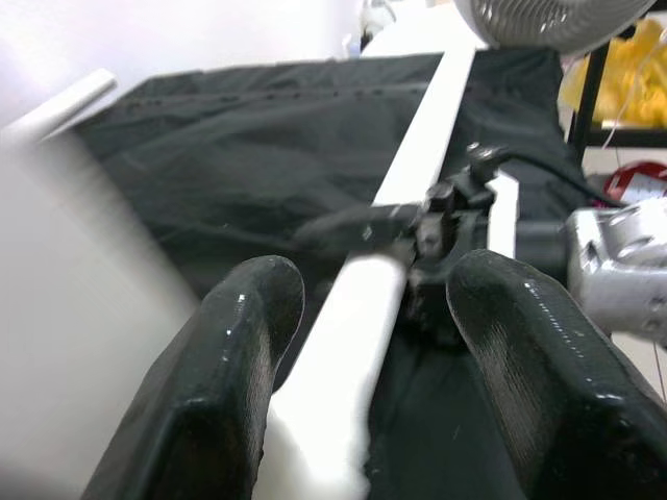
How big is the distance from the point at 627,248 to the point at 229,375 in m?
0.187

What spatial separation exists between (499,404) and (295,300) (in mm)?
48

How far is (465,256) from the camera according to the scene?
10.1cm

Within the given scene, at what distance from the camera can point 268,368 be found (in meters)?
0.077

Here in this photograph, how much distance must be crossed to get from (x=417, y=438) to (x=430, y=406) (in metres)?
0.020

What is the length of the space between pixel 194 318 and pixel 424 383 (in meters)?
0.201

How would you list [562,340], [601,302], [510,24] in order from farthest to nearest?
[510,24]
[601,302]
[562,340]

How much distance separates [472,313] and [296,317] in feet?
0.133

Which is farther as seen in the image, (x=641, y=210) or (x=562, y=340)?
(x=641, y=210)

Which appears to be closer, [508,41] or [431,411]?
[431,411]

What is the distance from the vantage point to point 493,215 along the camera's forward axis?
203 millimetres

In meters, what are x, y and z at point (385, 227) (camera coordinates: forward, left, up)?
(0.205, -0.023, 0.010)

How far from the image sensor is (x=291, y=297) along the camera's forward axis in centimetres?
9.6

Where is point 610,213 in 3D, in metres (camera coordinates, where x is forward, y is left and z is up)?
(0.199, -0.129, 0.017)

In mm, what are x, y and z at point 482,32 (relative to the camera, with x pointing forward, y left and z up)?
(561, -193, 288)

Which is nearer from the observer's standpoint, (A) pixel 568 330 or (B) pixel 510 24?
(A) pixel 568 330

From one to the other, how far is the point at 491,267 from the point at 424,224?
0.116 meters

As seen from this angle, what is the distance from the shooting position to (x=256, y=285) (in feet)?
0.255

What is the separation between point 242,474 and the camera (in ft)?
0.211

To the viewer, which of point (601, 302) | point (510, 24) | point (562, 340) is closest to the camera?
point (562, 340)

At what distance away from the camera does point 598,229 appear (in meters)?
0.194

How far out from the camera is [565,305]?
68mm

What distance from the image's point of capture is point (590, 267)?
0.187 metres
